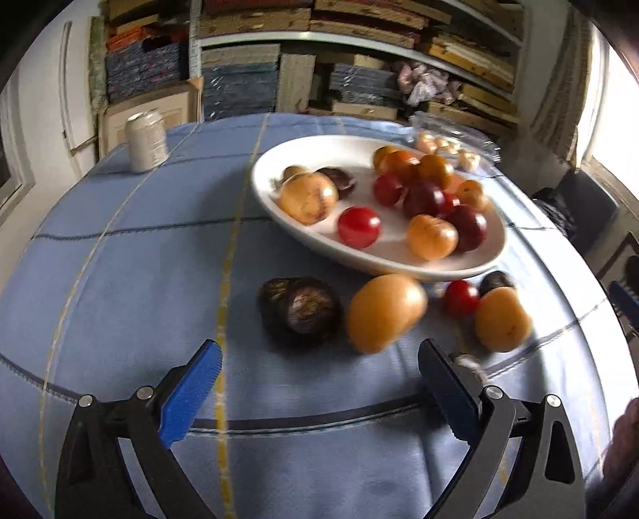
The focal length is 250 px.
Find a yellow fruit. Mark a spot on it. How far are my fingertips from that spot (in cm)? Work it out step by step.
Where the fingertips would meet: at (320, 335), depth: about 13.1 cm
Yellow fruit: at (389, 305), depth: about 12.0 cm
Ahead = object depth - fingertip depth = 12.0 - 13.1 = -1.1 cm
Right of the fingertips: about 3.5 cm
Down from the fingertips: about -1.8 cm
Straight-line distance = sqrt(ahead^2 + right^2 + down^2) = sqrt((-1.1)^2 + 3.5^2 + (-1.8)^2) = 4.1 cm
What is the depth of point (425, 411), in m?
0.114
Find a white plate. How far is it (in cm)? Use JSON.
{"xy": [349, 159], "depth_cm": 29.5}
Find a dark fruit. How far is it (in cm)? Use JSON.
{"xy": [471, 226], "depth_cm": 17.3}
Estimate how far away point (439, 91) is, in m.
0.926
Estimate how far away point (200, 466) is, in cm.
8.3
